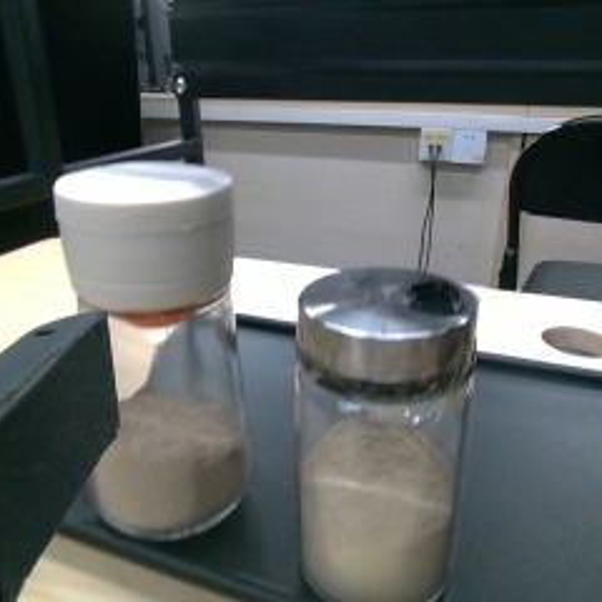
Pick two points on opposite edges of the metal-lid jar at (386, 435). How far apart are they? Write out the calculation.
Physical span ≈ 5.1 cm
Edge pixels: (299, 435), (462, 435)
Apparent span = 462 − 299 = 163 px
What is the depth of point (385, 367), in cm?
15.0
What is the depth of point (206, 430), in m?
0.20
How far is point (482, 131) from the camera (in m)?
1.48
